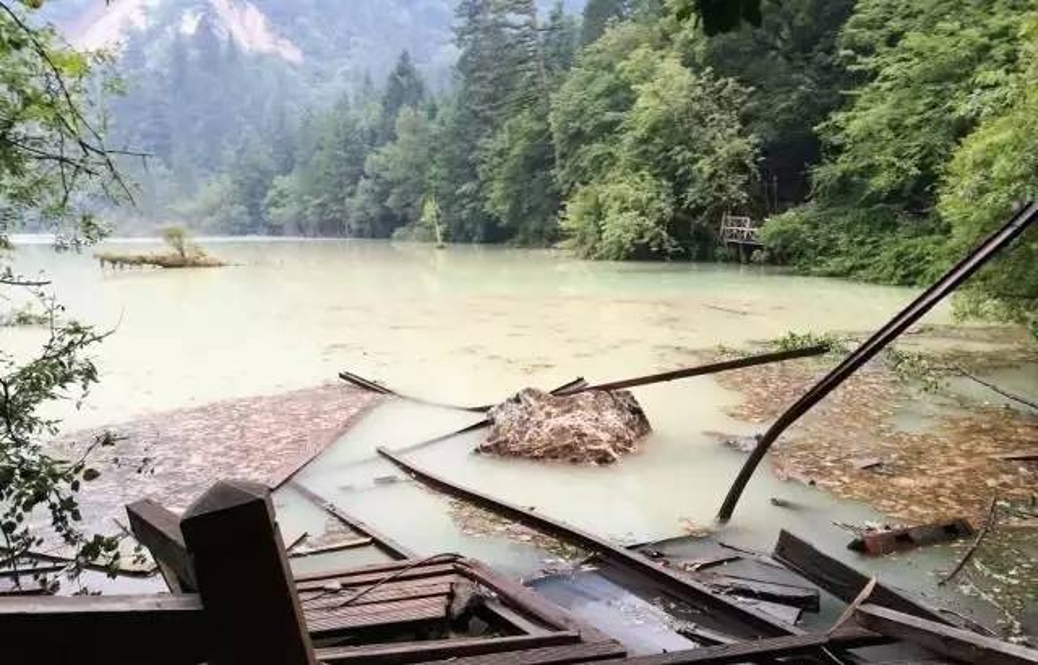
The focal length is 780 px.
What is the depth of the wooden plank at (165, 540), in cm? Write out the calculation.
Edges: (149, 499), (172, 592)
Actual size ≈ 16.4 cm
Size in pixels = √((172 - 149)² + (592 - 499)²) = 96 px
Distance = focal length × actual size / size in pixels = 780 × 16.4 / 96 = 133.2 cm
